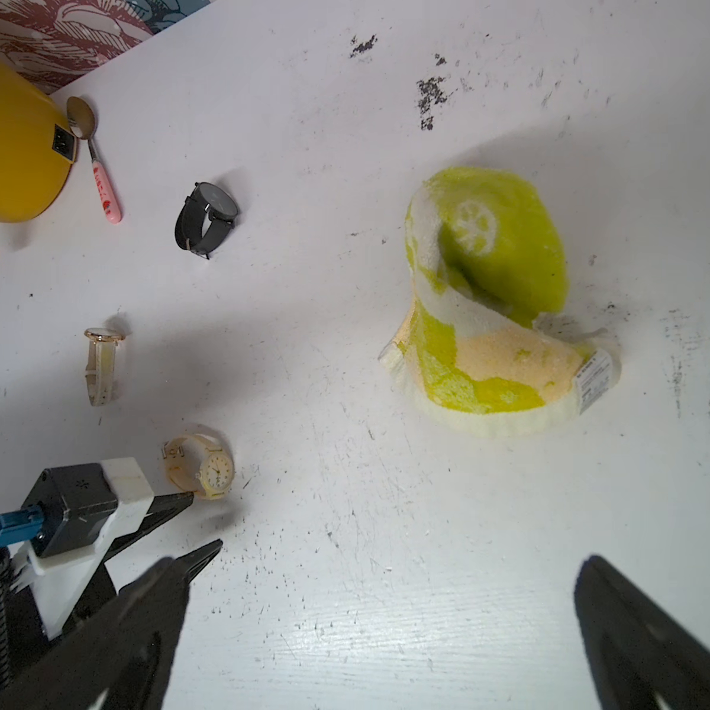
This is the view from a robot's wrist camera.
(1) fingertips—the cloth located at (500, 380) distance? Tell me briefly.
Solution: 14.2 cm away.
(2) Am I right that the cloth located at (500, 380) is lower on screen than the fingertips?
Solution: No.
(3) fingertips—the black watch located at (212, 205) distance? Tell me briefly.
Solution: 35.4 cm away.
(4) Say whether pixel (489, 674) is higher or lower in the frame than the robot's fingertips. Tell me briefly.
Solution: In the frame, pixel (489, 674) appears lower than the robot's fingertips.
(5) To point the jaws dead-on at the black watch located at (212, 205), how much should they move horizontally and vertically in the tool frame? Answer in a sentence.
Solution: Shift 15.6 cm left and 3.6 cm up.
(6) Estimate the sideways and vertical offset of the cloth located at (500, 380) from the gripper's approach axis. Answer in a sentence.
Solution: Move the gripper 6.3 cm right and 2.2 cm down.
